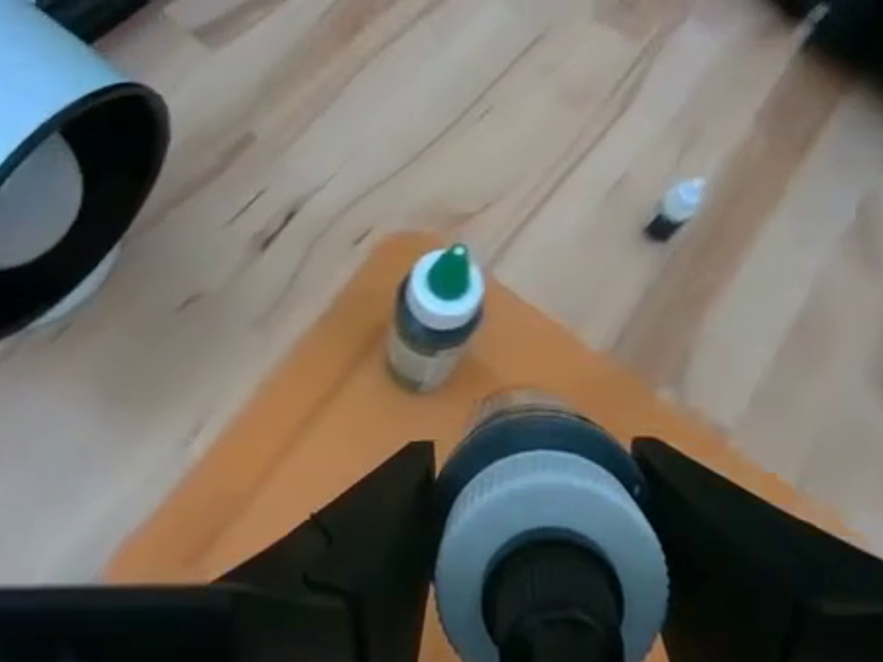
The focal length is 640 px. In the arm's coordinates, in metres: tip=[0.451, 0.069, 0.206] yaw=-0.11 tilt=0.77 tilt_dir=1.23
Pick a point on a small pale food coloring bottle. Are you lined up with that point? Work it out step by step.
Small pale food coloring bottle: pixel (550, 532)
Spot straight below the gripper: (540, 473)
Offset right in the picture ≈ -0.009 m
Offset up in the picture ≈ -0.014 m
Picture right, in the arm's axes = (cos(yaw), sin(yaw)) = (cos(-0.11), sin(-0.11)) = (0.994, -0.110)
Picture up, in the arm's axes = (-sin(yaw), cos(yaw)) = (0.110, 0.994)
Move = offset right × picture right + offset up × picture up = -0.009 × (0.994, -0.110) + (-0.014) × (0.110, 0.994) = (-0.010, -0.013) m
New position = tip + move = (0.451, 0.069) + (-0.010, -0.013) = (0.441, 0.056) m
Length of the move = √((-0.010)² + (-0.013)²) = 0.016 m
Lined up (within 0.02 m)? 0.016 < 0.02, so yes
